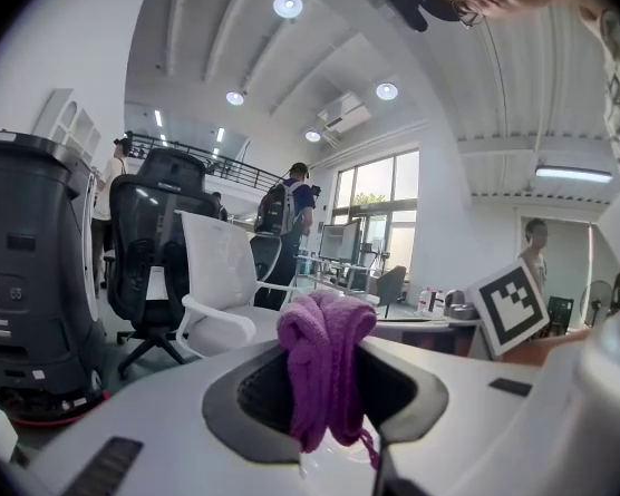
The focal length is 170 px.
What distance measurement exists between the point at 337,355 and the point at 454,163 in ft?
16.219

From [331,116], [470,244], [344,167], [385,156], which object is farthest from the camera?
[344,167]

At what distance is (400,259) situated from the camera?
14.059ft

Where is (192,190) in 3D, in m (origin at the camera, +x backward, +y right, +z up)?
(-0.662, -0.528, 0.264)

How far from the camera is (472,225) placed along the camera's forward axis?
2.748 meters

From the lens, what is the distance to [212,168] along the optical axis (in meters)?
4.879

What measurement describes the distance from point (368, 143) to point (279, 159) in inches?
129.69

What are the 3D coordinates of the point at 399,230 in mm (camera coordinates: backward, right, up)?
(-4398, 2523, 525)

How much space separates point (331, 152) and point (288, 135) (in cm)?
180.4

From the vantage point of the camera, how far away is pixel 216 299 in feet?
2.230

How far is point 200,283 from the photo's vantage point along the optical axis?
57.1cm

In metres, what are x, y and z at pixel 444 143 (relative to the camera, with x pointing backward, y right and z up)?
(-3.147, 3.306, 2.686)

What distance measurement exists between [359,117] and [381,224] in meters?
3.387

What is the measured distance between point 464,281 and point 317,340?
4353mm

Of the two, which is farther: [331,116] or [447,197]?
[331,116]

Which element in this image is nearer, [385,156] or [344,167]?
[385,156]

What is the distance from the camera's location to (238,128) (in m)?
5.050

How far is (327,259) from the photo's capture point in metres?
2.138

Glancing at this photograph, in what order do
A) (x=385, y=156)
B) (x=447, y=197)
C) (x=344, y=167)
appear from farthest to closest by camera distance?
(x=344, y=167) > (x=385, y=156) > (x=447, y=197)

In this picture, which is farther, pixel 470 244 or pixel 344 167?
pixel 344 167

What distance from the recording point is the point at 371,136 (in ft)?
14.614

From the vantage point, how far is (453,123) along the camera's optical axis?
127.8 centimetres

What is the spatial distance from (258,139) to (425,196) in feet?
18.907
